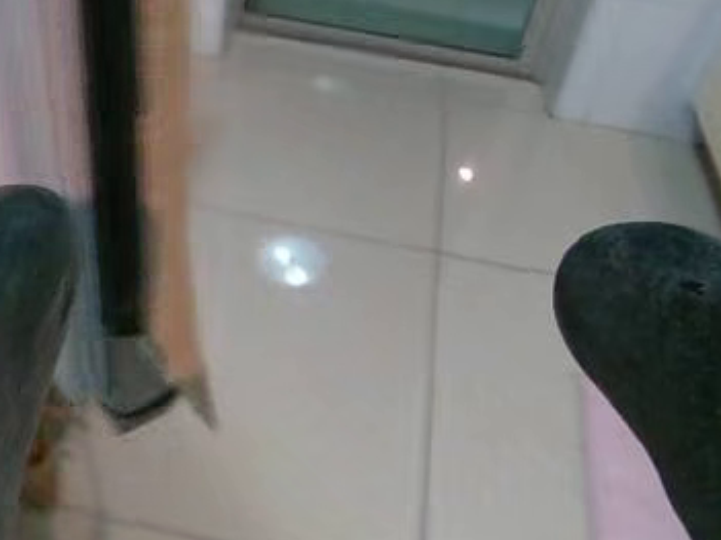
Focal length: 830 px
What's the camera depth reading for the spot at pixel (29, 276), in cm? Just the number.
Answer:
8.1
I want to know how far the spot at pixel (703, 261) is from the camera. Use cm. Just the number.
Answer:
8.5
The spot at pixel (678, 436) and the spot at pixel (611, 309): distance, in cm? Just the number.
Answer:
1.5
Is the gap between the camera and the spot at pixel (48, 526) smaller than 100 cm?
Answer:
Yes
